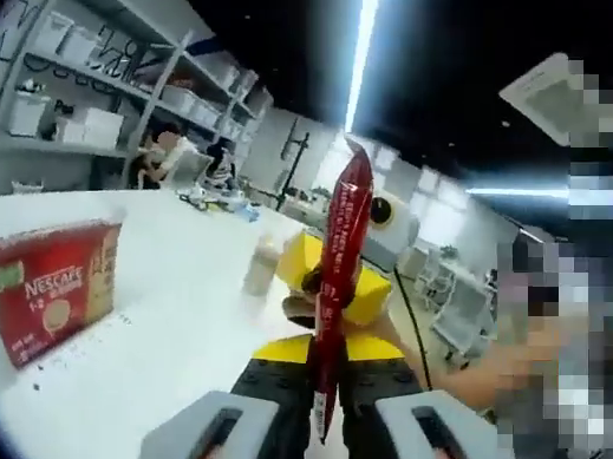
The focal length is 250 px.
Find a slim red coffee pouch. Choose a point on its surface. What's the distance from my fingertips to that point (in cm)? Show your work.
Where the fingertips would meet: at (330, 315), depth ≈ 12.4 cm
Slim red coffee pouch: at (347, 214), depth ≈ 8.8 cm
Ahead = object depth - fingertip depth = 8.8 - 12.4 = -3.6 cm
Right of the fingertips ≈ 0.7 cm
Down from the fingertips ≈ -5.2 cm
Straight-line distance = √(ahead² + right² + down²) = √((-3.6)² + 0.7² + (-5.2)²) = 6.4 cm
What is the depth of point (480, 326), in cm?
149.4
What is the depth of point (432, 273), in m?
3.702
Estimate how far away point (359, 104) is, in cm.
373.7
